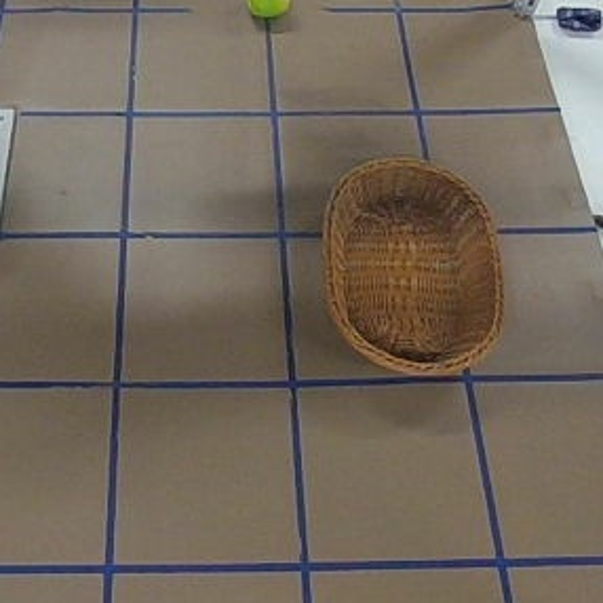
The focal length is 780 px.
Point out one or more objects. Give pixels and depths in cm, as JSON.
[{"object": "wicker basket", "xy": [414, 264], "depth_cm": 113.2}, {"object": "small blue device", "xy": [572, 17], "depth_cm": 149.2}]
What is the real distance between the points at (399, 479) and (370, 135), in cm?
56.2
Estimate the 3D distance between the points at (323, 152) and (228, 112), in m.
0.174
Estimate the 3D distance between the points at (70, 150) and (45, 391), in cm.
41.4
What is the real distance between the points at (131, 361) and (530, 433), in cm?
54.1
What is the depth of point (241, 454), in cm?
101.6
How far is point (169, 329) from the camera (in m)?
1.105
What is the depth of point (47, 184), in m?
1.231
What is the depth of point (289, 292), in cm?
113.3
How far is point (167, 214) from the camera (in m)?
1.199
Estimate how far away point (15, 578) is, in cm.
94.1
